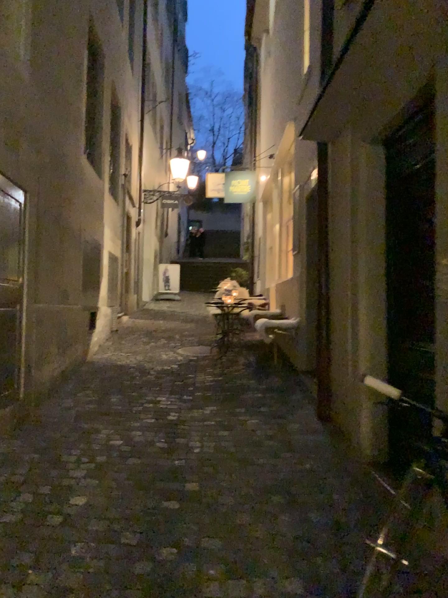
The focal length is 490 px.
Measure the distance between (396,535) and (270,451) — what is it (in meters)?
1.64

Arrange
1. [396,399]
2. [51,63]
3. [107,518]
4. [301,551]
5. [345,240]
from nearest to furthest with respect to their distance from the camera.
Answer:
[396,399], [301,551], [107,518], [345,240], [51,63]

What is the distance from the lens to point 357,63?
8.98 ft

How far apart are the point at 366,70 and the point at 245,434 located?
8.35 feet

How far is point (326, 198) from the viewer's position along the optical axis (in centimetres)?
421

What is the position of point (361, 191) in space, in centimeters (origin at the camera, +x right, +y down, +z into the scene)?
(97, -70, 345)

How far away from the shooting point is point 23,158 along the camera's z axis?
11.2ft

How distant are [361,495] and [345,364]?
120 cm

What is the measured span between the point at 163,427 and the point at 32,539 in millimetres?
1608

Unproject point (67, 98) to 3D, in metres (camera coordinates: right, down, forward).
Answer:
(-1.43, -1.78, 4.54)

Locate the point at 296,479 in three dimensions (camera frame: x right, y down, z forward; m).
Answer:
(0.43, 1.10, 2.93)

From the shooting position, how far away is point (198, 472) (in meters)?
3.01

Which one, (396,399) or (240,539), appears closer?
(396,399)

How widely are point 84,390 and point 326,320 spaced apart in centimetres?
230

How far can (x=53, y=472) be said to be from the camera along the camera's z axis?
2873 millimetres

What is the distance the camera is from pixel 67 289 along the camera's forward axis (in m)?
4.82

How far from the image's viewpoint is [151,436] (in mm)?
3551

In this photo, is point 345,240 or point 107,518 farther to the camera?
point 345,240

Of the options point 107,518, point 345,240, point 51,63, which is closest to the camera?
point 107,518

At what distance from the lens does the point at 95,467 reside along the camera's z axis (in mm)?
2975

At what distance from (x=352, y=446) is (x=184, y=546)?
1.58 metres

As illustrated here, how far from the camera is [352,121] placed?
11.0 feet
